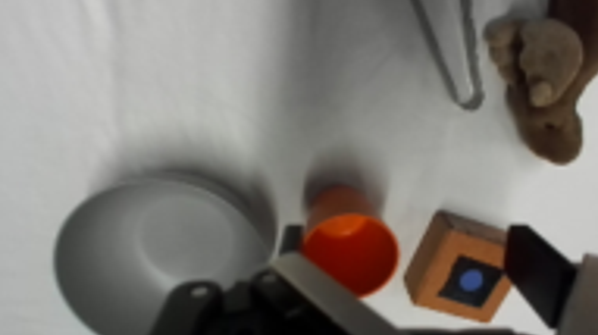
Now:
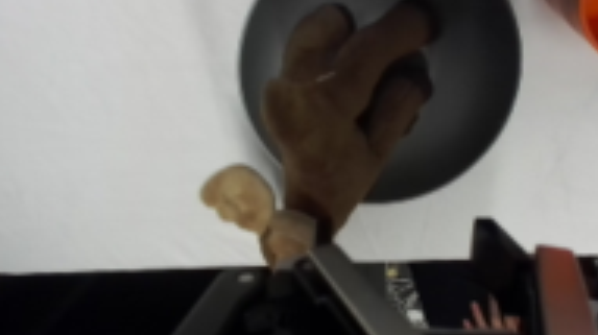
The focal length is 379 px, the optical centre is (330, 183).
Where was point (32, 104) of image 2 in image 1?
out of view
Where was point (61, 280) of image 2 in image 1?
out of view
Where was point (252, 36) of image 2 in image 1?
[72, 226]
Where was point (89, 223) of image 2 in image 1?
out of view
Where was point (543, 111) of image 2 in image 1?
hidden
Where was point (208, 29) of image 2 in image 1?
[44, 190]
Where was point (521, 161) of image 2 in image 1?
hidden
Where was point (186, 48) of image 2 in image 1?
[20, 200]
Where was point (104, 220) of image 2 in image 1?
out of view
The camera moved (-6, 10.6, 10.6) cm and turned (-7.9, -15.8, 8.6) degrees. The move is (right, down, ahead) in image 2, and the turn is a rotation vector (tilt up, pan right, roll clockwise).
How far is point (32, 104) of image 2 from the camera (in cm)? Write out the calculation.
Same point in image 1: out of view, so can't triangulate
Depth ≈ 34.6 cm
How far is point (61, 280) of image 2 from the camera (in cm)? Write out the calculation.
Same point in image 1: out of view, so can't triangulate
Depth ≈ 52.7 cm
